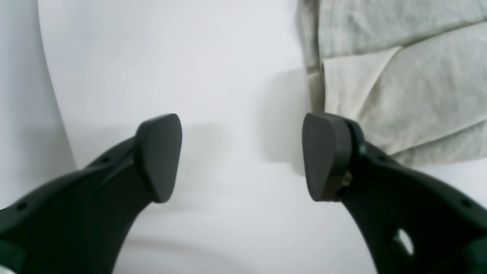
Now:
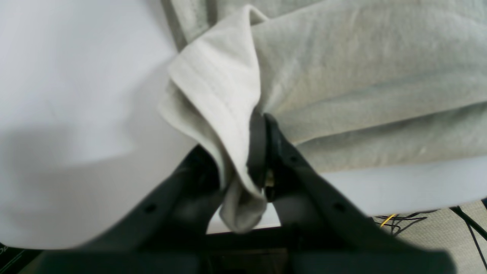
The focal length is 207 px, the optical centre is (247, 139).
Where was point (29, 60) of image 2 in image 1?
[209, 195]
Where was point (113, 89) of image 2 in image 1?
[263, 220]
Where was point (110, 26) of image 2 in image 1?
[268, 187]
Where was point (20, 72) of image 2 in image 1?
[201, 200]
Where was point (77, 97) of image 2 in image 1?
[237, 220]
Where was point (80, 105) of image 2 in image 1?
[238, 225]
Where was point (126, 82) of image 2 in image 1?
[273, 217]
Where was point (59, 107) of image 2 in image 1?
[223, 223]
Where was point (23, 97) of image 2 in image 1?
[199, 213]
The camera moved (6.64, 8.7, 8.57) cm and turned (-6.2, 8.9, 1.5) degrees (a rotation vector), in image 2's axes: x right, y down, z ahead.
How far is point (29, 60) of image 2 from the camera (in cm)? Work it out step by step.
Same point in image 1: (209, 195)
Lens distortion: too large to triangulate
Estimated depth ≈ 12.9 cm
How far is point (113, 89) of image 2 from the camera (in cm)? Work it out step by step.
Same point in image 1: (263, 220)
Lens distortion: small
With the camera's turn undone = (263, 220) rotated by (6.2, -8.9, -1.5) degrees = (233, 195)
Disparity in x = 233 - 113 = 120 px
Pixels from centre = 233 - 247 = -14 px
Depth = (focal length · move right - pixels from centre · move ahead) / disparity = (207 · 6.64 - (-14) · 8.57) / 120 = (1374.48 - (-119.98)) / 120 = 1494.46 / 120 = 12.5 cm
